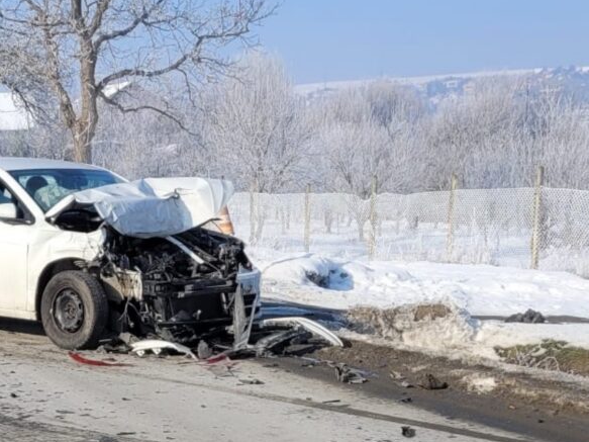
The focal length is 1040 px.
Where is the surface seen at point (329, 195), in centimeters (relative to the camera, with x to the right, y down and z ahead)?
(122, -88, 3676)

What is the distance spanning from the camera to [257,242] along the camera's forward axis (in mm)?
26979

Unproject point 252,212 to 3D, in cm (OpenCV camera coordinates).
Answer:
(-111, -21, 2735)

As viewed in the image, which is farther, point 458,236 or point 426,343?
point 458,236

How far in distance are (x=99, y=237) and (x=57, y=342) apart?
102 cm

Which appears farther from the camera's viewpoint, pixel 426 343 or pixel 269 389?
pixel 426 343

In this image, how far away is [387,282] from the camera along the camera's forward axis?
14.1 m

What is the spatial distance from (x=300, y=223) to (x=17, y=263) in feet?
97.9

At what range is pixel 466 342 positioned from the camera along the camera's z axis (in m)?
9.60

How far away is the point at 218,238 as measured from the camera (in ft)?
31.3

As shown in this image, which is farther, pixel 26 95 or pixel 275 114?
pixel 275 114

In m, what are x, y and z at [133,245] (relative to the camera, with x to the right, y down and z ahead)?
(-1.42, 0.22, 9.16)

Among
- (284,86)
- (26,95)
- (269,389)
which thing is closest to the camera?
(269,389)

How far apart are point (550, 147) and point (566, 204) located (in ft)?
73.1

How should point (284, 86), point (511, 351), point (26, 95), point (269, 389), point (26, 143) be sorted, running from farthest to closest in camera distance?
point (284, 86) > point (26, 143) > point (26, 95) > point (511, 351) > point (269, 389)

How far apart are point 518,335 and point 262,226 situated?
2223cm

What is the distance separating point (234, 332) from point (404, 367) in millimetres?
1498

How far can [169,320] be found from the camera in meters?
8.93

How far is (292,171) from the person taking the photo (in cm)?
4967

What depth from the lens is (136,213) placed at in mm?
8969

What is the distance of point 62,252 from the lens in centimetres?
905

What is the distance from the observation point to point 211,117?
4410 centimetres

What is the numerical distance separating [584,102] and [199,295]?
55.9 m
